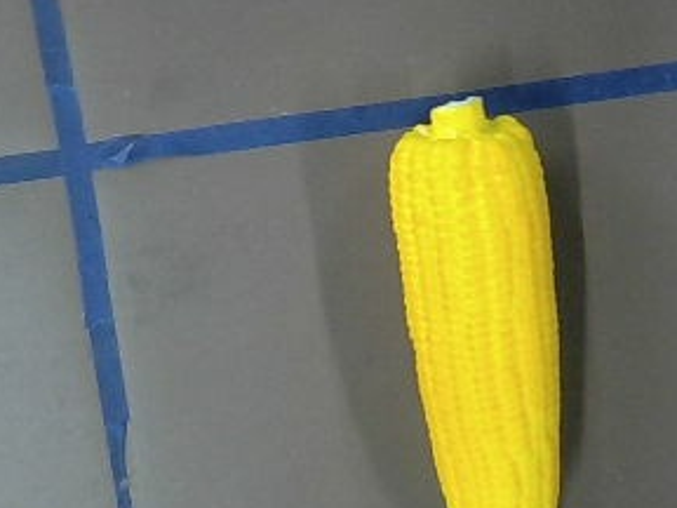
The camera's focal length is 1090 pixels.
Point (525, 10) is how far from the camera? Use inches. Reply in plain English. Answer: 15.0 inches from the camera.
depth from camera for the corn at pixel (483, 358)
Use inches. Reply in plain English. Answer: That's 14.4 inches.
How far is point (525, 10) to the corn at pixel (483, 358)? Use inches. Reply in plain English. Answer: About 4.7 inches, straight-line.
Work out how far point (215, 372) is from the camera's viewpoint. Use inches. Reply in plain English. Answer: Approximately 16.0 inches.
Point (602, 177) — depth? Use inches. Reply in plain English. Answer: 15.7 inches.
